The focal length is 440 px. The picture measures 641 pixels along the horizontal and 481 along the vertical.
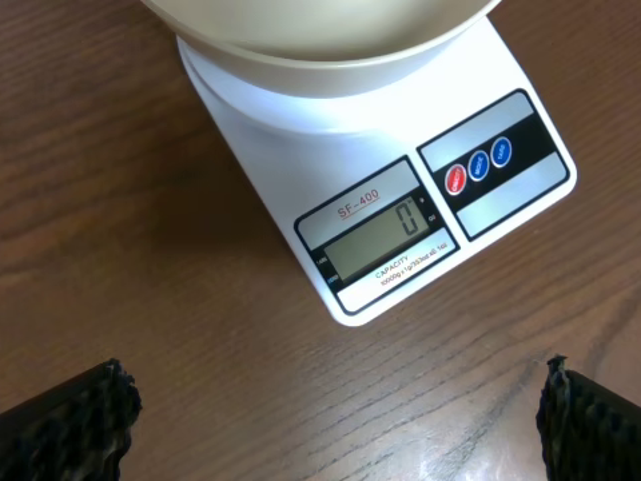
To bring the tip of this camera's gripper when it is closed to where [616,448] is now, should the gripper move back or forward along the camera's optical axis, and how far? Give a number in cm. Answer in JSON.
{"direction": "back", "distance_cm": 2.3}

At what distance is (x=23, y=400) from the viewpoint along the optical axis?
0.223 m

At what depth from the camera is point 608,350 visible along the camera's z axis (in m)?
0.227

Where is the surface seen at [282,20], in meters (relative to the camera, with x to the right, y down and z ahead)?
(-0.018, -0.106, 0.209)

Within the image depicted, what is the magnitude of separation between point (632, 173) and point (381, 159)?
0.150 m

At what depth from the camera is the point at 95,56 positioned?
244 millimetres

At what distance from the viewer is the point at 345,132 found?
0.678 ft

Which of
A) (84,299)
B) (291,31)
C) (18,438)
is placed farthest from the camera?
(84,299)

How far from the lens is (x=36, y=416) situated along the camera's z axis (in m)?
0.072

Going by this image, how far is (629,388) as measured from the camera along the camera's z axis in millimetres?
225

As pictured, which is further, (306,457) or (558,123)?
(558,123)

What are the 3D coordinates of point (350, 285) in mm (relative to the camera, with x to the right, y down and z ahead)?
(15, 22, 213)

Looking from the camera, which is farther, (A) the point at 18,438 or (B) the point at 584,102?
(B) the point at 584,102

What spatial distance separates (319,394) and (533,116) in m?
0.182

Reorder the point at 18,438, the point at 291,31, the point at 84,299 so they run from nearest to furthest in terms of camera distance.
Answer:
the point at 18,438 < the point at 291,31 < the point at 84,299

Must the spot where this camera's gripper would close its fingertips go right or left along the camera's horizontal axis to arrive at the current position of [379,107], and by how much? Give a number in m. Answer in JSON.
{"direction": "right", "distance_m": 0.024}

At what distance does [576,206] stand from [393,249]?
0.112m

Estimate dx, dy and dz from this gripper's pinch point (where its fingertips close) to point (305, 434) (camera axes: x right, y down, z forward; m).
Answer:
(-0.011, 0.065, 0.126)

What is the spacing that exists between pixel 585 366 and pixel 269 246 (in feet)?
0.598

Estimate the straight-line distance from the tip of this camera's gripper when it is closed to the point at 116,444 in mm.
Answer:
49

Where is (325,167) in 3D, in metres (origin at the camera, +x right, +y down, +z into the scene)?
(0.003, -0.036, 0.213)

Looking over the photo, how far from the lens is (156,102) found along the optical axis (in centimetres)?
24.1

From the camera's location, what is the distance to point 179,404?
0.223 m

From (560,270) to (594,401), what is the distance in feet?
0.568

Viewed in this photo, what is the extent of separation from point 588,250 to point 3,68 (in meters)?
0.337

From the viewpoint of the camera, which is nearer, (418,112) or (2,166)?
(418,112)

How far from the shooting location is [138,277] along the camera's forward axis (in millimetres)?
231
